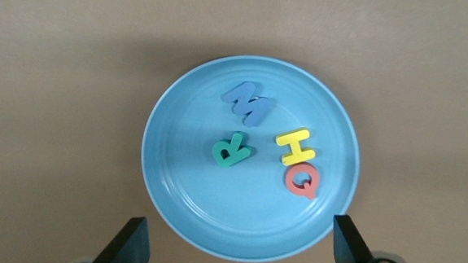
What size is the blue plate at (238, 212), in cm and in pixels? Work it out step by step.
Real span ≈ 19.5 cm
Edges: (142, 159), (358, 159)
Span in the image = 358 − 142 = 216 px
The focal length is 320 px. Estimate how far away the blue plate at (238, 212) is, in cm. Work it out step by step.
Distance = focal length × real span ÷ span in the image = 320 × 19.5 ÷ 216 = 28.9 cm
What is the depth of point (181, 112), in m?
0.292
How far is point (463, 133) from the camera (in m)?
0.293
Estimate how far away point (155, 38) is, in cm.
29.2
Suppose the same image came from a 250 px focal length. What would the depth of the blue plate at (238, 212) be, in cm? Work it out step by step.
Distance = focal length × real span ÷ span in the image = 250 × 19.5 ÷ 216 = 22.6 cm
